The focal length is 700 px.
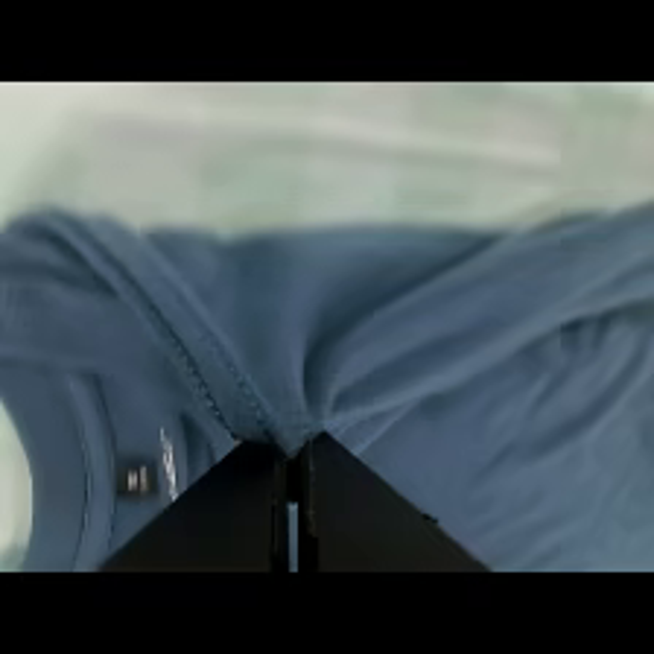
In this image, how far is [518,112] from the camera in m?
0.29

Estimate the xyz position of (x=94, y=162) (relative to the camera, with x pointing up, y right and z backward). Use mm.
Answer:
(58, -69, -229)

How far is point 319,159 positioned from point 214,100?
4.6 centimetres

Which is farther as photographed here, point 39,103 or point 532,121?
point 532,121

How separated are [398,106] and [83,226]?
0.414 ft

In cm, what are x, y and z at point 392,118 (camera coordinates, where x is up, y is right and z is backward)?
(8.5, 3.4, -27.0)

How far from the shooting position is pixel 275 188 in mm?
259

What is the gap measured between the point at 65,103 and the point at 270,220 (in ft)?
0.27

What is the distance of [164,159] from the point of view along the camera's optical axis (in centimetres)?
23.8

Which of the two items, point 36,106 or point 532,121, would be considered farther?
point 532,121

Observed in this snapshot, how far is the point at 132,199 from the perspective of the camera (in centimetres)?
23.9

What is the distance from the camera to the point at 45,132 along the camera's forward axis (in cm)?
22.0

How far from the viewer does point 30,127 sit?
0.22 meters

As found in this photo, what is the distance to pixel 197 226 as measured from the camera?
25.2 cm

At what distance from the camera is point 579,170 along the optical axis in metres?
0.32

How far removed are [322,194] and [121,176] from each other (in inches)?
3.00

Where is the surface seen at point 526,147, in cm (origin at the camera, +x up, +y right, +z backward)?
(8.2, 9.6, -30.2)

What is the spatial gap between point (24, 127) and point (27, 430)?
0.345ft

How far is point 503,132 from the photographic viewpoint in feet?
0.96

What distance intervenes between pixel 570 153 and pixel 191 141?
175 mm
